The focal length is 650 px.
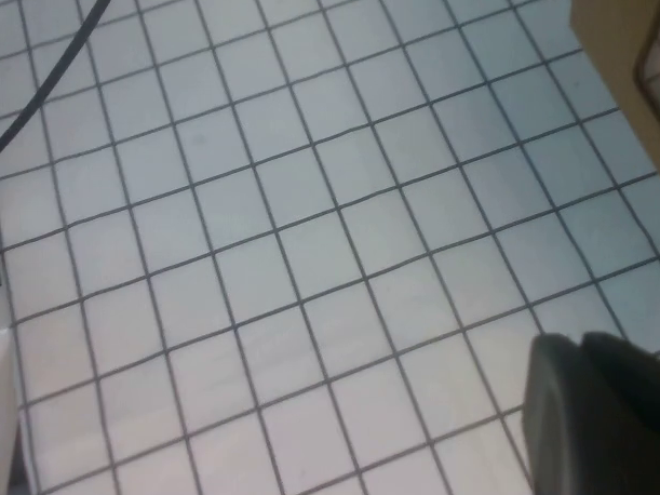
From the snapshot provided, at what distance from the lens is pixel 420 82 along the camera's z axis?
0.436 m

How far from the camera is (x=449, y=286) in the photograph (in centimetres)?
37.9

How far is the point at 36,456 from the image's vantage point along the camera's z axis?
0.354 metres

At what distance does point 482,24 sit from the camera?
1.478 feet

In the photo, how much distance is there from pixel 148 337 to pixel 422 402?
0.160 m

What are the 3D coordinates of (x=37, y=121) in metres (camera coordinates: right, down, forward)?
(-0.196, -0.085, 0.442)

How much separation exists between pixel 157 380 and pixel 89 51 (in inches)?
9.63

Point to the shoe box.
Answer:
(637, 65)

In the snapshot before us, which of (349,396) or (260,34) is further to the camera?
(260,34)

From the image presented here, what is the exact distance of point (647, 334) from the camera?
1.188ft

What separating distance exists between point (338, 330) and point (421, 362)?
50mm

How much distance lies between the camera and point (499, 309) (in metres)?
0.372

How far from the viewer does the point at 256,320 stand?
377 millimetres

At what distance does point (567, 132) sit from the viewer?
416 mm

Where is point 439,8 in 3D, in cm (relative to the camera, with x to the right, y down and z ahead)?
(7.5, -16.6, 45.7)

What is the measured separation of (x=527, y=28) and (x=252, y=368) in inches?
11.46

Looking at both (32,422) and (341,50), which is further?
(341,50)
